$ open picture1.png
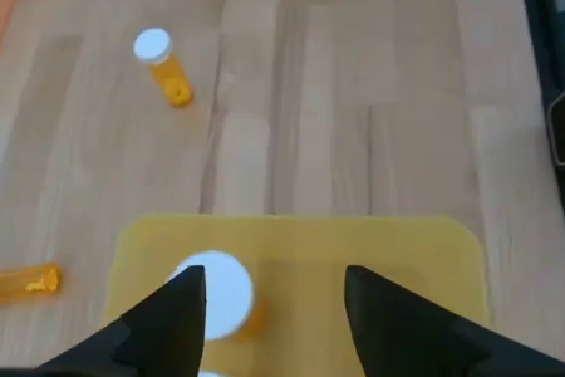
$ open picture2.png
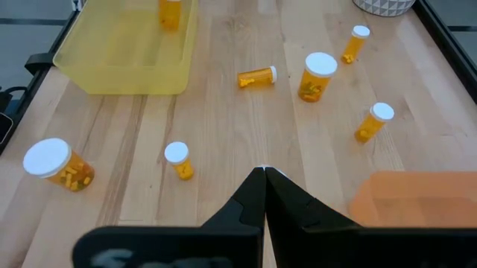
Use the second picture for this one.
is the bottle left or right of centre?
left

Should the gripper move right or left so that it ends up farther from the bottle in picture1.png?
right

